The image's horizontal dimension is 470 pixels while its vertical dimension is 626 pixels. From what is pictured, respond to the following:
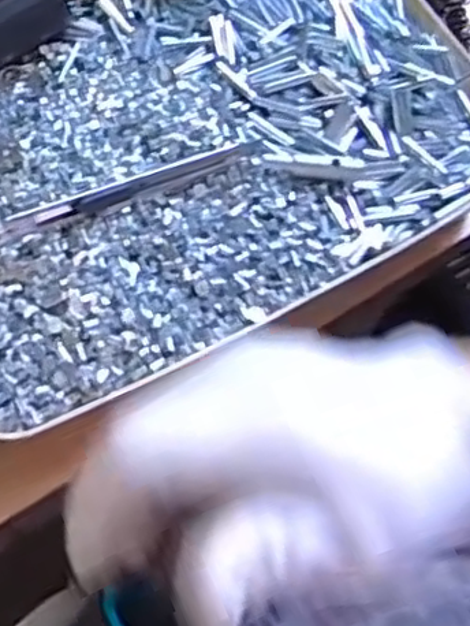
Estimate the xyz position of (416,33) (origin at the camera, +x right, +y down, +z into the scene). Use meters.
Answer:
(0.104, -0.161, 0.468)

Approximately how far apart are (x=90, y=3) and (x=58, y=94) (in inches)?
2.63

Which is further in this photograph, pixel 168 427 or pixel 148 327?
pixel 148 327

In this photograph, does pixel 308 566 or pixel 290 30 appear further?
pixel 290 30

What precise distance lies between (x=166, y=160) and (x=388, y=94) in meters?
0.130

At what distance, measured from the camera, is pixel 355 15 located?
0.464 m

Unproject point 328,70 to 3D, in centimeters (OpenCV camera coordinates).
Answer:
(5.1, -13.2, 44.2)

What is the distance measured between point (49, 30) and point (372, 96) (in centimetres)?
17.6

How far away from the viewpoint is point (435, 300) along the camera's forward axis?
2.160 feet

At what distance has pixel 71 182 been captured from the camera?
14.73 inches

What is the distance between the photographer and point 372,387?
0.889ft

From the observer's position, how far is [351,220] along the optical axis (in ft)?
1.368

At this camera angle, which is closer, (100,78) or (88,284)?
(88,284)

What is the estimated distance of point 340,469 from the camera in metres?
0.252

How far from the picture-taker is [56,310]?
1.168ft

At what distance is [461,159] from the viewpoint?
44.4cm

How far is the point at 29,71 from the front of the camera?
41.1cm

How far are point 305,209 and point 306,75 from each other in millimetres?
82

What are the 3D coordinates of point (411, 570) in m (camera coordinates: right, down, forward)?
(0.108, 0.157, 0.561)

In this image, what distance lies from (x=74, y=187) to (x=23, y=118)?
0.056 metres

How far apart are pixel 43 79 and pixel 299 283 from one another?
0.554ft

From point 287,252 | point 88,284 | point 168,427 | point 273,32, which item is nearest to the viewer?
point 168,427

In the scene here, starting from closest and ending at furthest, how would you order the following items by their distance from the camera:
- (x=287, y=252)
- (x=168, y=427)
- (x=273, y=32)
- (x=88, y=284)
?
(x=168, y=427)
(x=88, y=284)
(x=287, y=252)
(x=273, y=32)
